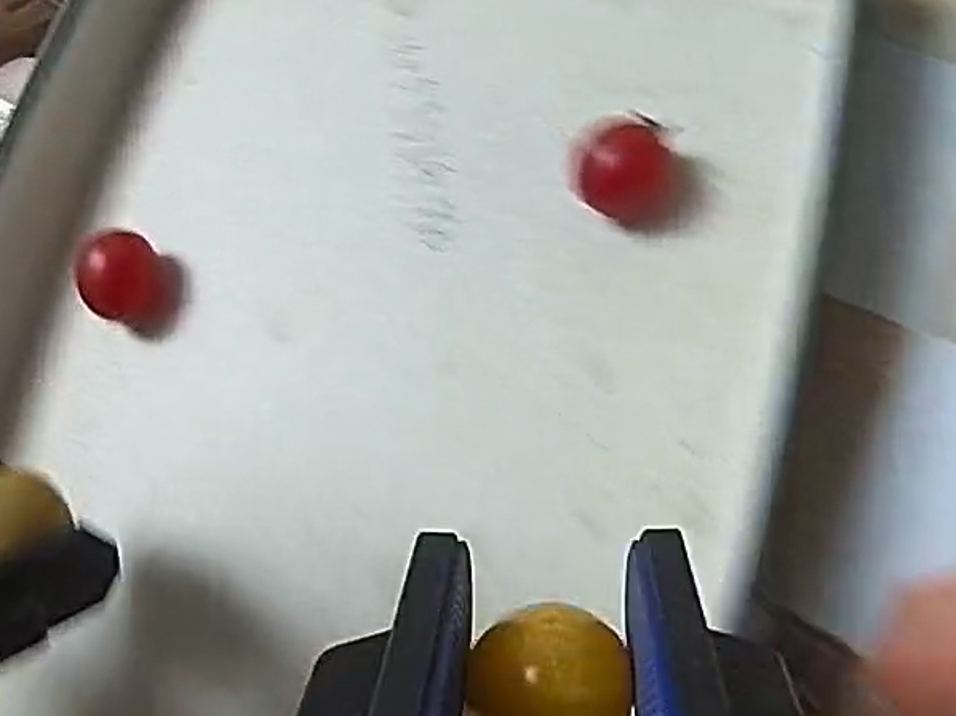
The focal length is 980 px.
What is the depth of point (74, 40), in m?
0.250
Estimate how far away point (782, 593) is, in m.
0.180
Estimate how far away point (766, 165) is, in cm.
20.7
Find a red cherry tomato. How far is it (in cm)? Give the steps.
Position in the image: (624, 160)
Edges: (625, 117), (625, 226)
Span in pixels = 226 - 117 = 109 px
Real span ≈ 2.3 cm
Distance = focal length · real span / span in pixels = 980 · 2.3 / 109 = 20.7 cm
